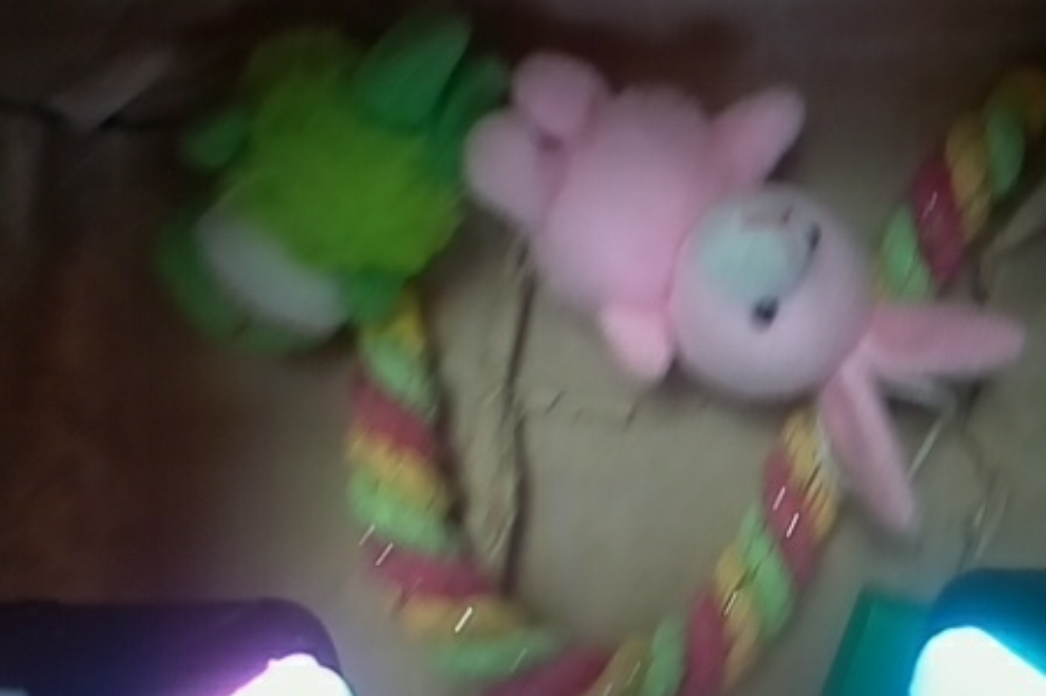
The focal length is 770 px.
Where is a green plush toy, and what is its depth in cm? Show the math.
Position in the image: (337, 150)
Edge pixels: (238, 98), (431, 257)
Size in the image = √((431 - 238)² + (257 - 98)²) = 250 px
Real size ≈ 4.8 cm
Depth = focal length × real size / size in the image = 770 × 4.8 / 250 = 14.8 cm
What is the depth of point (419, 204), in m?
0.153
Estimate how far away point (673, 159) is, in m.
0.152
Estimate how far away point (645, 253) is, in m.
0.152
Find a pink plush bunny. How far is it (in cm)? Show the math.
Position in the image: (710, 272)
Edge pixels: (544, 57), (887, 414)
Size in the image = √((887 - 544)² + (414 - 57)²) = 495 px
Real size ≈ 10.0 cm
Depth = focal length × real size / size in the image = 770 × 10.0 / 495 = 15.6 cm
